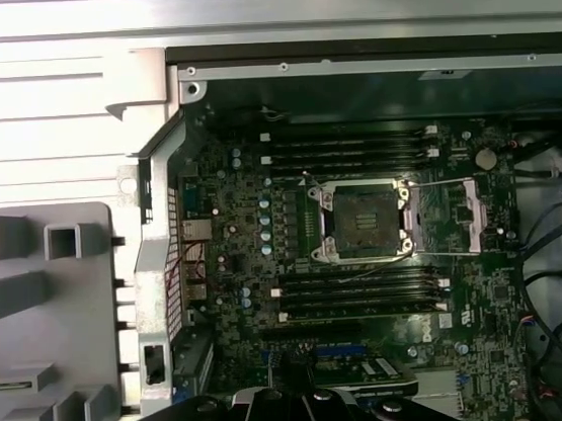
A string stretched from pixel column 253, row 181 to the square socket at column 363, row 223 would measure 10.5 centimetres.
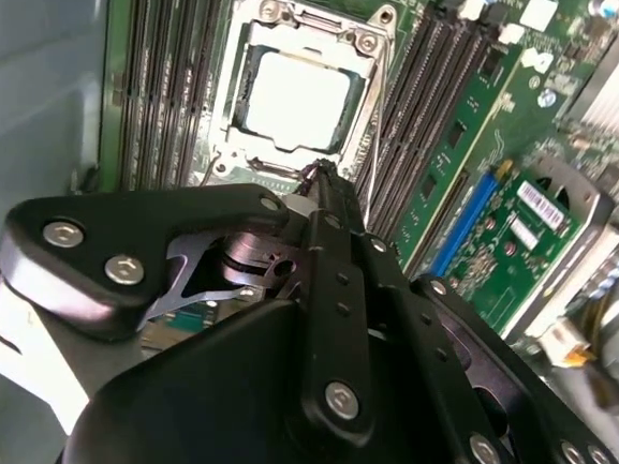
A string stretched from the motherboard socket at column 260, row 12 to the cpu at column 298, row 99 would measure 4.1 centimetres.
